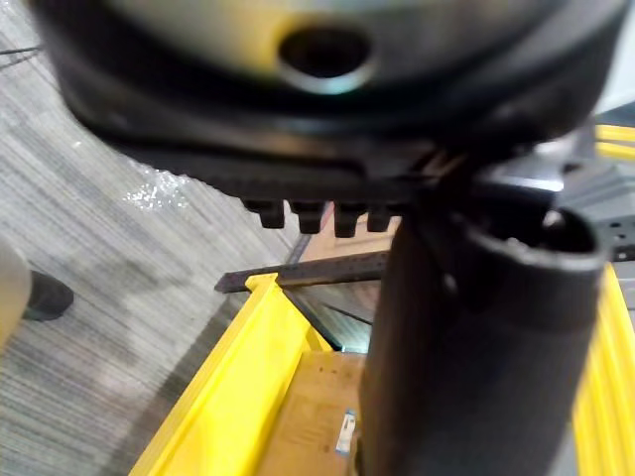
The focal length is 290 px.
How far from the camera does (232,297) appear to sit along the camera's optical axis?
835 mm

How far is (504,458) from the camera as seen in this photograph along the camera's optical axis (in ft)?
0.165

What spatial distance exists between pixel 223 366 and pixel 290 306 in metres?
0.186

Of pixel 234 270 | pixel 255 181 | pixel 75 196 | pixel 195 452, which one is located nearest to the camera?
pixel 255 181

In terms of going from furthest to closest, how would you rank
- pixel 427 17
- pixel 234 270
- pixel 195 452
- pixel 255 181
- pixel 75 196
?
pixel 234 270
pixel 75 196
pixel 195 452
pixel 255 181
pixel 427 17

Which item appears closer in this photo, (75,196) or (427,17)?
(427,17)

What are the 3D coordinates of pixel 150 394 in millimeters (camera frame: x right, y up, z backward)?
(-393, -302, -651)

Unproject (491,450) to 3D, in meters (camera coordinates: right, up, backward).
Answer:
(0.027, -0.033, -0.050)

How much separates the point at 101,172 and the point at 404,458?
2.571 ft

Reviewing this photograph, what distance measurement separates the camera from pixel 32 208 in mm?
536

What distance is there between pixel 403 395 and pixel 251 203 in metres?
0.067

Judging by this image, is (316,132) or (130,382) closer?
(316,132)

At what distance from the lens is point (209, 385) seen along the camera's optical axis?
0.515 metres

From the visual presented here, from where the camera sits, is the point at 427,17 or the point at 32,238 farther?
the point at 32,238

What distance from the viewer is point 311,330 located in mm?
704

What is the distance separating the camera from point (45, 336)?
0.530 metres

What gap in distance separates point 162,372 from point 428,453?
77.0 centimetres

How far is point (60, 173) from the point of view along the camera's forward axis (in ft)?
1.876

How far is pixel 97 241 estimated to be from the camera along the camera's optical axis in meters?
0.608

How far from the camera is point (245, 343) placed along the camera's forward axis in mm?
573

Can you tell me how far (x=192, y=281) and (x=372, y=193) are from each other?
777 mm

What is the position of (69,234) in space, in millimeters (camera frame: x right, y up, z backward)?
(-504, 41, -574)

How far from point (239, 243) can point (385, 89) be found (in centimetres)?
87.0
